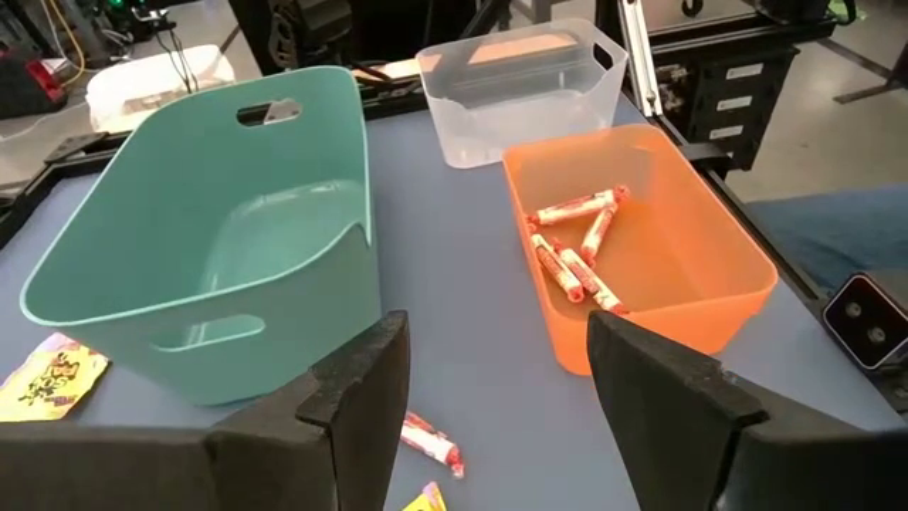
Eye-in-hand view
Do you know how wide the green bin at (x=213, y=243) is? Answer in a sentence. That'd be about 25.7 centimeters.
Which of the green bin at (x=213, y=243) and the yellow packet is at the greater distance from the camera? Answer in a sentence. The green bin is the more distant one.
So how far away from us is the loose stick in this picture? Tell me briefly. About 26.5 centimeters.
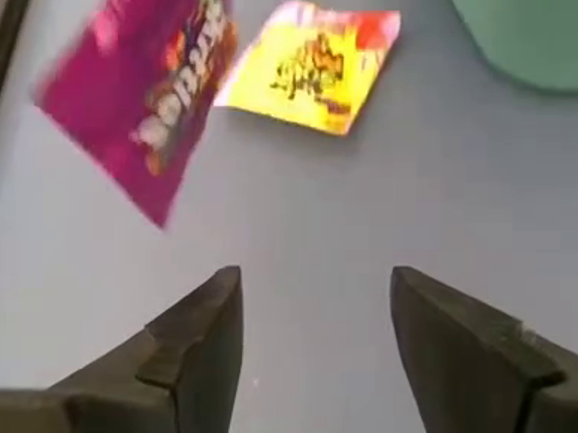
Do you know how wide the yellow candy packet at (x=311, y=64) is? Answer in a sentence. That'd be about 7.5 centimeters.
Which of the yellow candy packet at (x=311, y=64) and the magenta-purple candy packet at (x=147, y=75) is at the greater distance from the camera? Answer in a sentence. The yellow candy packet is the more distant one.
